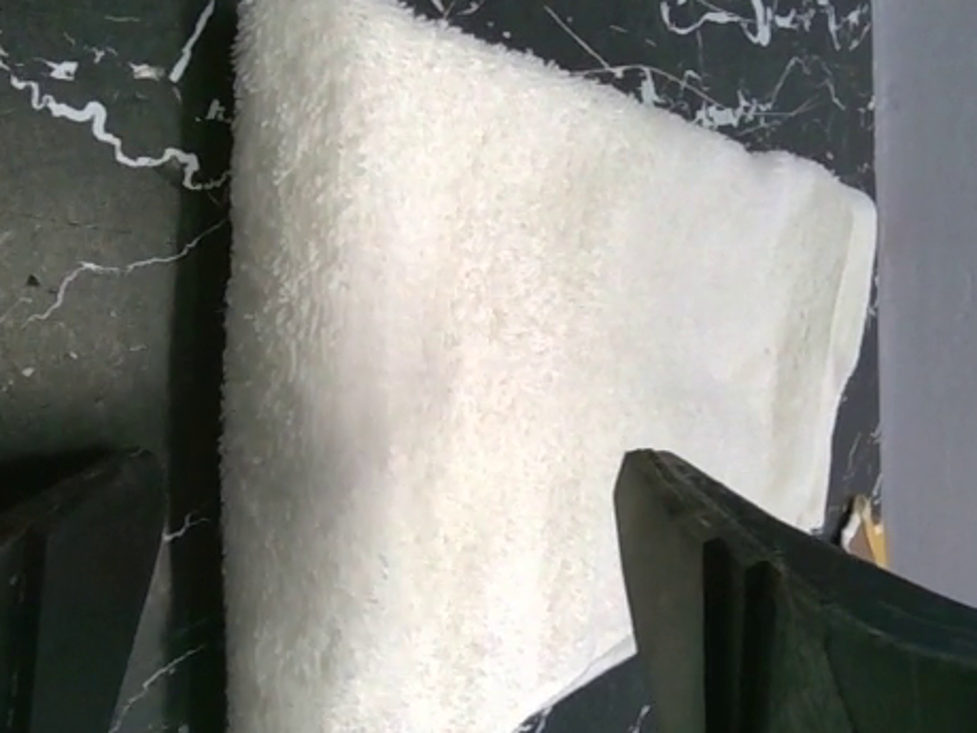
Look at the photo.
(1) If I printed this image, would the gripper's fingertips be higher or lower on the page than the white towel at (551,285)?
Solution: lower
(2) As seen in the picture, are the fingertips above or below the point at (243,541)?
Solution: above
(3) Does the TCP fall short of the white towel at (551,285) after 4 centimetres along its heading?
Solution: yes
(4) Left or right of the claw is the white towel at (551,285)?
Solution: right
